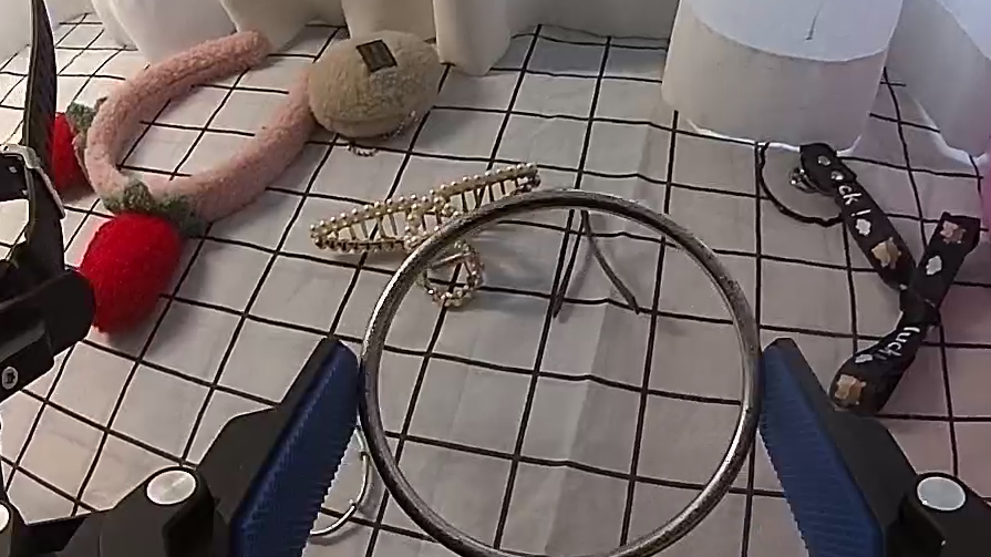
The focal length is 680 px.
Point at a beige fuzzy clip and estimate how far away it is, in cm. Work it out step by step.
Position in the image: (375, 92)
Endpoints: (308, 101), (442, 72)
Size in the image = sqrt((442 - 308)**2 + (101 - 72)**2) = 137 px
Real size ~ 7.8 cm
Depth = focal length * real size / size in the image = 680 * 7.8 / 137 = 38.7 cm
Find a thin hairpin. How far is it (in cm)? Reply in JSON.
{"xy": [611, 278], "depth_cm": 31.0}
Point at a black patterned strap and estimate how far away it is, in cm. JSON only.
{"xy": [907, 291], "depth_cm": 29.2}
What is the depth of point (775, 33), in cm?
30.9
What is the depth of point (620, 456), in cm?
25.6
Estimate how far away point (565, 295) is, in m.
0.309
